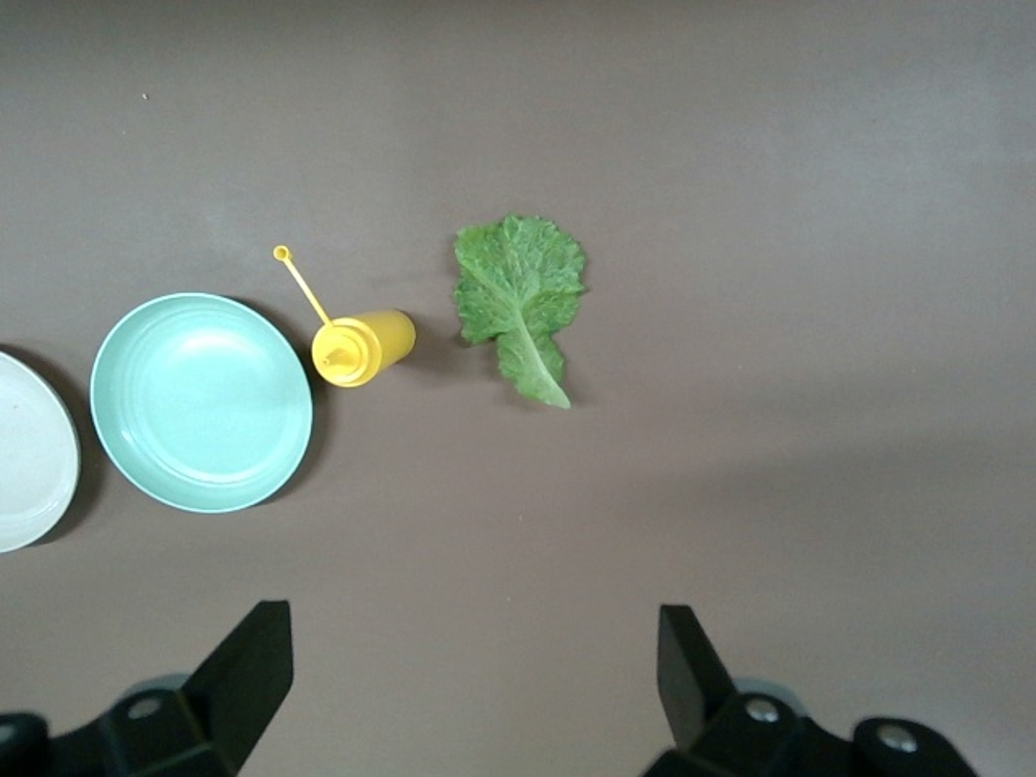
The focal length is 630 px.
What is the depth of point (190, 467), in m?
0.58
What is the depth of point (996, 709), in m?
0.61
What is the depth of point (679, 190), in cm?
53.7
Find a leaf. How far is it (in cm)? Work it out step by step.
Position in the image: (520, 287)
Edges: (520, 217), (520, 392)
Apparent size = 392 − 217 = 175 px
Physical size ≈ 15.1 cm
Distance = focal length × physical size / apparent size = 630 × 15.1 / 175 = 54.4 cm
